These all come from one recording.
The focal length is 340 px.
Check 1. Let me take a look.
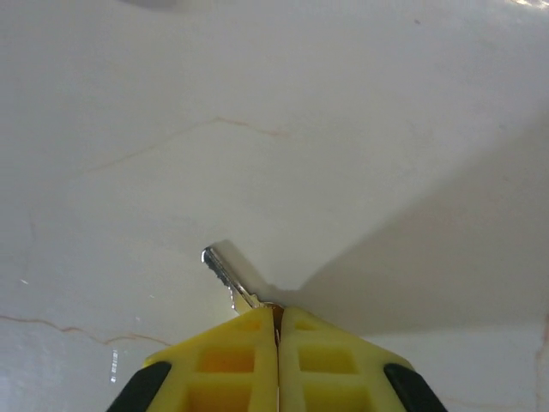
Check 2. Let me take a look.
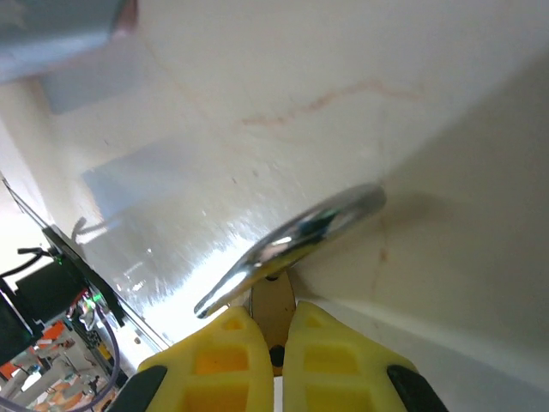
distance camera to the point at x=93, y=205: 222 millimetres
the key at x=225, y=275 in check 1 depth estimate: 95 millimetres
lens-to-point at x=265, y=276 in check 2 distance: 93 millimetres
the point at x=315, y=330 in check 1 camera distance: 78 millimetres
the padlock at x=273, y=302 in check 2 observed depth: 91 millimetres
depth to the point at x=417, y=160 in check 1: 86 millimetres
